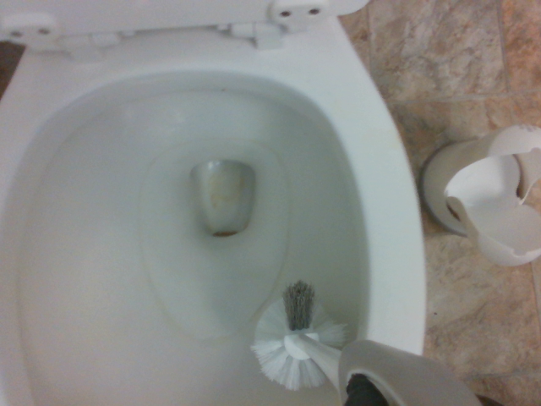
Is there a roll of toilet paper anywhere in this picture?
No, there's no toilet paper roll in view.
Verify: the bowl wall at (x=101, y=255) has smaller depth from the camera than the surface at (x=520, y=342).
Yes.
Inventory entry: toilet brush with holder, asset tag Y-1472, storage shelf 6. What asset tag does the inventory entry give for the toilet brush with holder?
The asset tag given is Y-1472.
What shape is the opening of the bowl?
A rounded oval
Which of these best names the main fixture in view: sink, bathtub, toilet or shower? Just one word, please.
Toilet
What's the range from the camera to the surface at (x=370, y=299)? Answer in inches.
14.6 inches.
